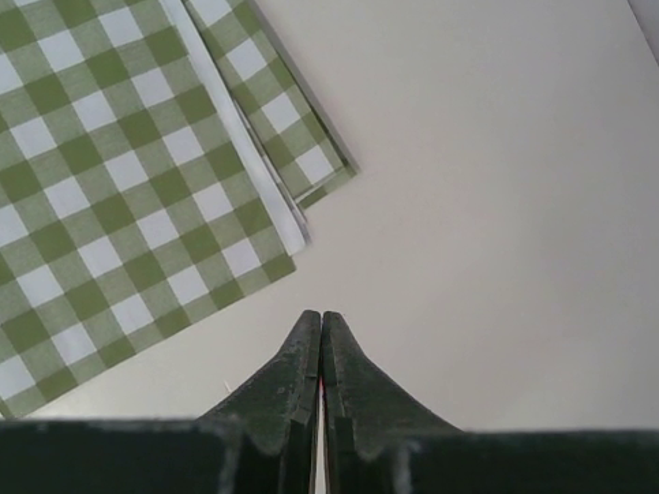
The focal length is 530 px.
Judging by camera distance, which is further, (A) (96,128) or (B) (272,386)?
(A) (96,128)

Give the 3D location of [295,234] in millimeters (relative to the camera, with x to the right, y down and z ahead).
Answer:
(-28, -11, 444)

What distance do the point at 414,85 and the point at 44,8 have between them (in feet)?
0.982

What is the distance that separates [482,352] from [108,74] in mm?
395

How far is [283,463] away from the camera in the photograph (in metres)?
0.041

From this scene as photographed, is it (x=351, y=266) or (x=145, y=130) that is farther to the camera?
(x=351, y=266)

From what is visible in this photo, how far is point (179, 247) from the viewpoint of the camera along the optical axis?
42.3cm

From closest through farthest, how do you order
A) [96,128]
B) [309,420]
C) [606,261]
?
1. [309,420]
2. [96,128]
3. [606,261]

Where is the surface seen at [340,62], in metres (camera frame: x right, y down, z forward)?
(0.009, -0.158, 0.458)

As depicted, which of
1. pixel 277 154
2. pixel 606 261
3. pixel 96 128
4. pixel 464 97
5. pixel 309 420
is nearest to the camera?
pixel 309 420

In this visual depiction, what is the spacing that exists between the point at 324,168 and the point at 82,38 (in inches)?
8.23

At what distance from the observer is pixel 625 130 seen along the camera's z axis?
53.3cm

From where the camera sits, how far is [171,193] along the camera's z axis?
422 millimetres

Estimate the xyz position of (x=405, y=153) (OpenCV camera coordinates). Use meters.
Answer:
(0.067, -0.082, 0.473)

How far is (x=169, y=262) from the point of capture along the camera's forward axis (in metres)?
0.421

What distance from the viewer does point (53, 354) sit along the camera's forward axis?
1.303ft

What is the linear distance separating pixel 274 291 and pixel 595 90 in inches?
14.56

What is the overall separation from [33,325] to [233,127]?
0.215 m

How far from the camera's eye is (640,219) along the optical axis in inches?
21.14

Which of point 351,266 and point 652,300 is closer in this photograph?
point 351,266

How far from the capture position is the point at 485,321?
49.1 centimetres

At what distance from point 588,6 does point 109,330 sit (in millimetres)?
532

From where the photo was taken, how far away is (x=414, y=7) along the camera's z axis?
47.6cm
